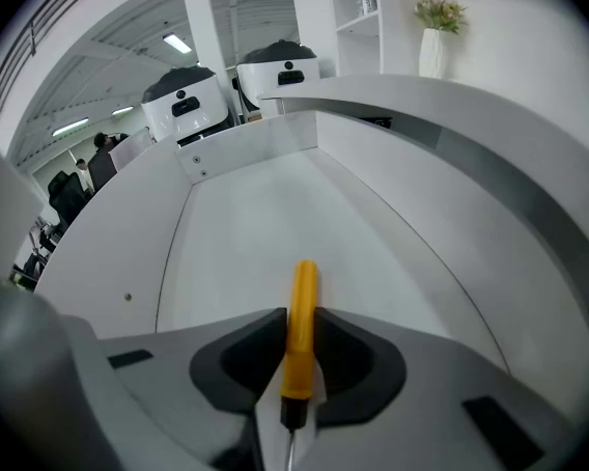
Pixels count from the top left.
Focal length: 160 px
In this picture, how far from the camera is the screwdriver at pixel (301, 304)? 4.3 inches
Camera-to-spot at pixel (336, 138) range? 9.2 inches
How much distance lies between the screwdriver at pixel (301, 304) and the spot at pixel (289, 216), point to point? 4.2 inches
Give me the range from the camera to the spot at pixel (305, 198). 8.1 inches
